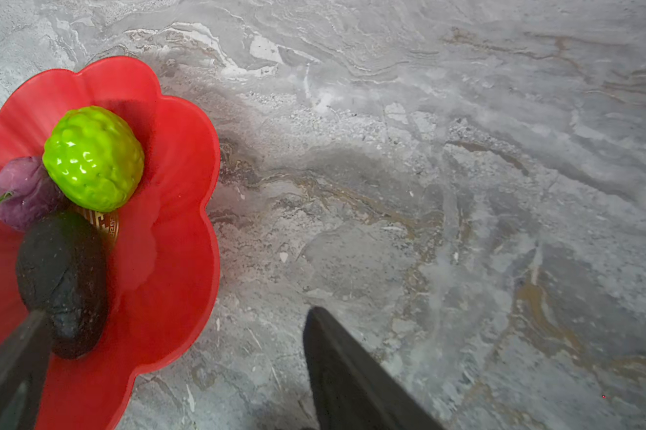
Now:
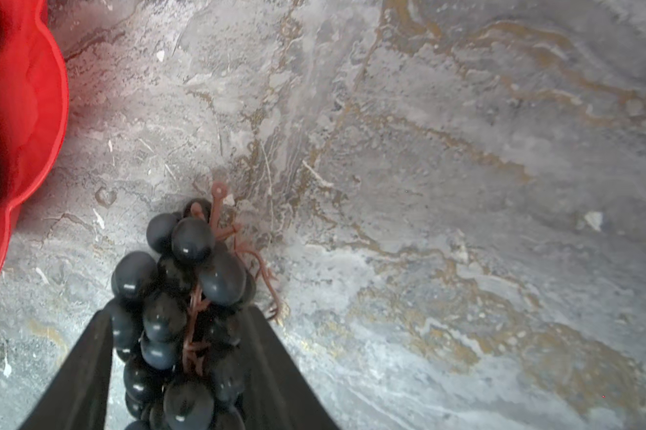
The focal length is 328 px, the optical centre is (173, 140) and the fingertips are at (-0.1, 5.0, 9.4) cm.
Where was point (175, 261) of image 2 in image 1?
out of view
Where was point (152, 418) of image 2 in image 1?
out of view
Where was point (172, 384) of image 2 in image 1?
out of view
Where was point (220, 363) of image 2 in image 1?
out of view
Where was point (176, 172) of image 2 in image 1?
[282, 381]
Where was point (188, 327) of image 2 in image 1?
out of view
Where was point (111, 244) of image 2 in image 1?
out of view
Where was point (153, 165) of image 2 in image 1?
[259, 363]
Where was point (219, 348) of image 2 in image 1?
out of view
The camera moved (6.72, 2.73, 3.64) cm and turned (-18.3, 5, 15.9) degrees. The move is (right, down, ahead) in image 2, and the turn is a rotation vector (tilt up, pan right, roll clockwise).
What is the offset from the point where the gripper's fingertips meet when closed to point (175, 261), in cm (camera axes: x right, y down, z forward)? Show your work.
In image 1: out of view, so can't triangulate
Depth ≈ 13.7 cm
Right of the camera ≈ 0.1 cm
Down from the camera ≈ 4.7 cm
From the fingertips = (right, down, depth) − fingertips = (0.1, 4.7, 13.7) − (-0.1, 5.0, 9.4) = (0.2, -0.3, 4.3) cm
Is that point where the fingertips would close? no
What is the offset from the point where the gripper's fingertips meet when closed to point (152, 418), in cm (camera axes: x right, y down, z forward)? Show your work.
In image 1: out of view, so can't triangulate
Depth ≈ 12.9 cm
Right of the camera ≈ -0.8 cm
Down from the camera ≈ 10.3 cm
From the fingertips = (right, down, depth) − fingertips = (-0.8, 10.3, 12.9) − (-0.1, 5.0, 9.4) = (-0.7, 5.3, 3.5) cm
Is that point where the fingertips would close? no
